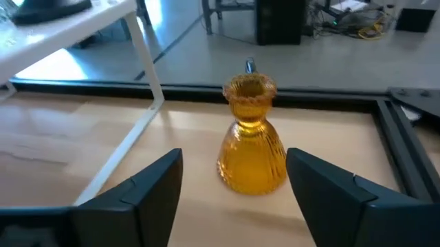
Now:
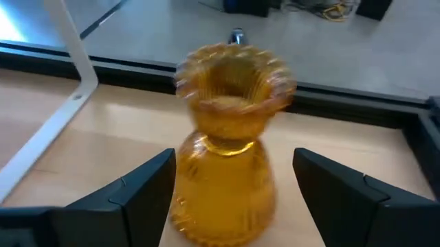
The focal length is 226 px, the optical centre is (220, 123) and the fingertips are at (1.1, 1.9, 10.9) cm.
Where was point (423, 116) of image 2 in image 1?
[380, 102]
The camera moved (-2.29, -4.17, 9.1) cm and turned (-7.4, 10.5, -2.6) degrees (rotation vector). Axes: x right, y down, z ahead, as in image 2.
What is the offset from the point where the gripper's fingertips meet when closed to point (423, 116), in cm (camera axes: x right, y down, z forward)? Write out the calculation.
Match in image 1: (380, 102)
Lens distortion: small
With the camera's turn undone = (380, 102) rotated by (7.4, -10.5, 2.6) degrees = (328, 82)
Disparity in x = 328 - 423 = -95 px
Pixels from centre = 328 - 220 = 108 px
Depth = (focal length × move right - pixels from centre × move ahead) / disparity = (226 × (-2.29) - 108 × 9.1) / (-95) = (-517.54 - 982.8) / (-95) = -1500.34 / (-95) = 15.8 cm
Right of the camera ≈ 14.5 cm
Down from the camera ≈ -0.5 cm
From the fingertips = (right, down, depth) - fingertips = (14.5, -0.5, 15.8) - (1.1, 1.9, 10.9) = (13.4, -2.4, 4.9) cm
If I closed now, would that point be between the fingertips? no
